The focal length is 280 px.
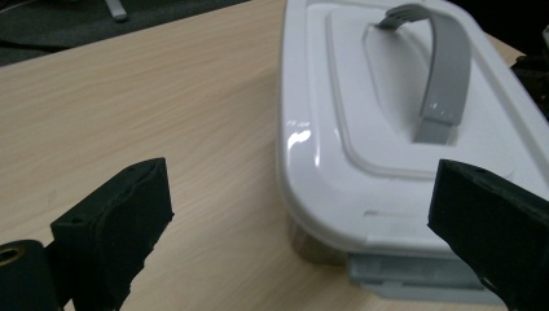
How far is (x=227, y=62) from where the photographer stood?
0.39 meters

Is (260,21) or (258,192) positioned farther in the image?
(260,21)

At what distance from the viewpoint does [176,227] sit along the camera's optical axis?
0.25m

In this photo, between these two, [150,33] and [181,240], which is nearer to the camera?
[181,240]

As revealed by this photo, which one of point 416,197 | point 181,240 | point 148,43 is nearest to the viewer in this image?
point 416,197

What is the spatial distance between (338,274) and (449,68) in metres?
0.18

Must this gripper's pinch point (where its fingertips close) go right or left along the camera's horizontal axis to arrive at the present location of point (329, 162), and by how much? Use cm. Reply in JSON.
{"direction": "right", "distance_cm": 2.2}

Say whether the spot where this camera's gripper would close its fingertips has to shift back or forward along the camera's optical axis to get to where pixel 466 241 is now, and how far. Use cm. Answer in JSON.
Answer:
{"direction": "back", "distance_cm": 3.6}

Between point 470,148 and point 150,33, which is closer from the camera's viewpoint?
point 470,148

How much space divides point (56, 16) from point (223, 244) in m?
1.83

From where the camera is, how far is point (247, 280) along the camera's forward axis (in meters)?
0.23

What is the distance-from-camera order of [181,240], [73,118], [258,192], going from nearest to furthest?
[181,240]
[258,192]
[73,118]

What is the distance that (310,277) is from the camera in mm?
239

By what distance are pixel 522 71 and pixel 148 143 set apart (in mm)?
452

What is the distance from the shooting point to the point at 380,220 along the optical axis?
14.3 cm

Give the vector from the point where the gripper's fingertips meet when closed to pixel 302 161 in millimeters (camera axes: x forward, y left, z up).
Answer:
(41, -6, 4)

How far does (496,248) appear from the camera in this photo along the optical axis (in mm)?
69

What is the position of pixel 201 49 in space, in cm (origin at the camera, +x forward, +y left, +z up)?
(40.0, 10.5, 15.1)

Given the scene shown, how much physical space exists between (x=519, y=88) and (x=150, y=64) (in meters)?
0.39

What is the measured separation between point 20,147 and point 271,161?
0.25 metres

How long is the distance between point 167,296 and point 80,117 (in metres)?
0.22

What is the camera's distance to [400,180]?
162 mm

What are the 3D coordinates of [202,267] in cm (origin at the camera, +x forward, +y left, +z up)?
(22.9, 5.9, -9.1)

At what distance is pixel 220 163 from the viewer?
294 millimetres

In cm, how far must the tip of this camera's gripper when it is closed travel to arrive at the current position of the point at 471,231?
6.0

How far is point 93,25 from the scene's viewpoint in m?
1.45

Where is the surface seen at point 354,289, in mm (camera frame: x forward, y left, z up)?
(237, -67, -113)
